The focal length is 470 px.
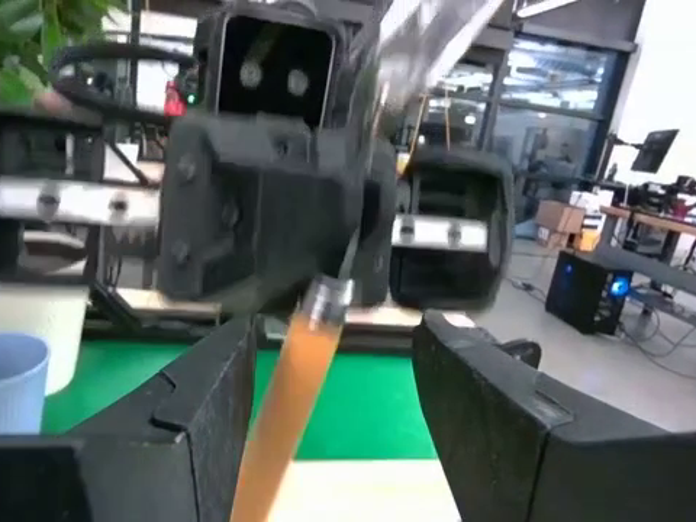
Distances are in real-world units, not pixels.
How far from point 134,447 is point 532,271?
5.07 m

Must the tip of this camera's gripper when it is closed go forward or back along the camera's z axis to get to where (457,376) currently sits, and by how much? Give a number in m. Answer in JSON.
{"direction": "back", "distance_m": 0.025}

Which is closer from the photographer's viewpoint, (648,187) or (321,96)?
(321,96)

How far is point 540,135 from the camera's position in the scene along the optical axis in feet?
17.76

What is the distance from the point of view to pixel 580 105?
535.0 centimetres

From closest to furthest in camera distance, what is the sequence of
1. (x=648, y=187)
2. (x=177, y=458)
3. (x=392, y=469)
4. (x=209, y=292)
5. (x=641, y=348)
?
(x=177, y=458) < (x=209, y=292) < (x=392, y=469) < (x=641, y=348) < (x=648, y=187)

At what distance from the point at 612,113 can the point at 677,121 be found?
52.28 inches

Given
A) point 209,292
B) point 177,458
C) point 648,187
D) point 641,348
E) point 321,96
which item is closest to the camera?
point 177,458

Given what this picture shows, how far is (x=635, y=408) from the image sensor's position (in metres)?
2.43

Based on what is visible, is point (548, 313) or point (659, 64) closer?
point (548, 313)

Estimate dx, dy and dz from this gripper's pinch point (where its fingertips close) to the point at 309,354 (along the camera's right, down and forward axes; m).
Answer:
(-0.009, 0.004, 0.003)

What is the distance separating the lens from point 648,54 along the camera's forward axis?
4857 millimetres

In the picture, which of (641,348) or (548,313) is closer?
(641,348)

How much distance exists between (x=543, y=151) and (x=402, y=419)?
5.54m

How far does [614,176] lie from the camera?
13.638 ft

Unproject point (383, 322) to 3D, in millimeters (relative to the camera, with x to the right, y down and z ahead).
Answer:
(53, 95, 739)

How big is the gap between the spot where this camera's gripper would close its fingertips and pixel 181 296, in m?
0.05

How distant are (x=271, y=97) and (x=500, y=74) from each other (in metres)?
5.66

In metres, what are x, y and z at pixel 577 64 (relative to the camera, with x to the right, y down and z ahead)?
(2.435, -2.097, 5.255)

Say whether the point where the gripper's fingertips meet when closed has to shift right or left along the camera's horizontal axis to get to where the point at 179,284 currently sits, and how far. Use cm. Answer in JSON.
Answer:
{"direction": "left", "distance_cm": 4.5}

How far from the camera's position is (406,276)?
0.617ft

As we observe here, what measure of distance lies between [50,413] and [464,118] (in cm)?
534.3

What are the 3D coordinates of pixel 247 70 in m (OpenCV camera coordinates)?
(-0.037, -0.069, 0.167)

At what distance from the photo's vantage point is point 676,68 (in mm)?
4345

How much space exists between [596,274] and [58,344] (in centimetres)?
352.2

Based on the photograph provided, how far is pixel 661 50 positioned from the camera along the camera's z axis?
15.265 ft

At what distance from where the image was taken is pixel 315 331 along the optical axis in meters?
0.11
